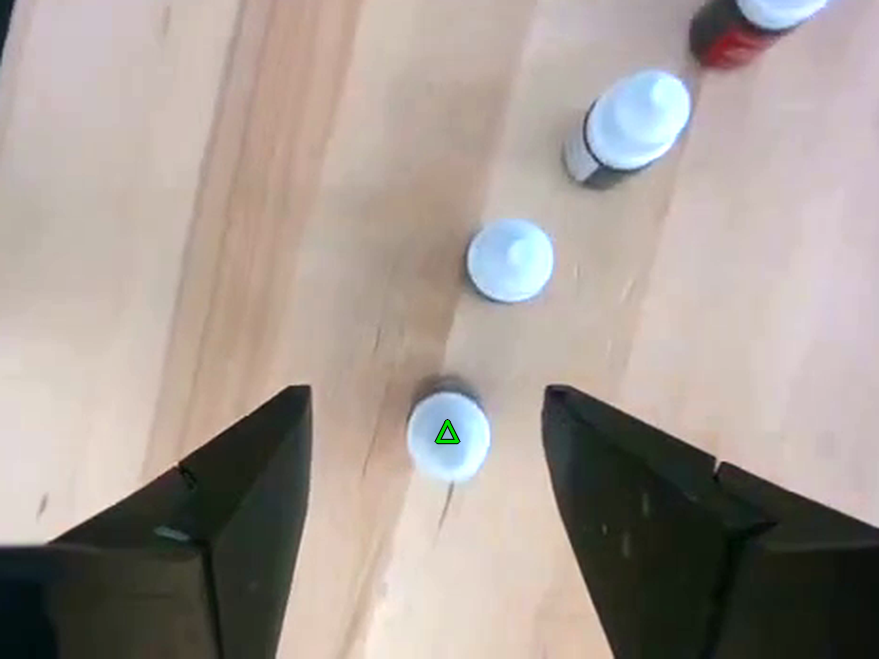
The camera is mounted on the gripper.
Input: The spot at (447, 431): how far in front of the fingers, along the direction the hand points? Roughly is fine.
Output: Roughly 13 mm
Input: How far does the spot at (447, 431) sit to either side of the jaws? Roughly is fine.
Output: Right by 2 mm
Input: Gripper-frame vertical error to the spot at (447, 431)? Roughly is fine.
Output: Down by 10 mm
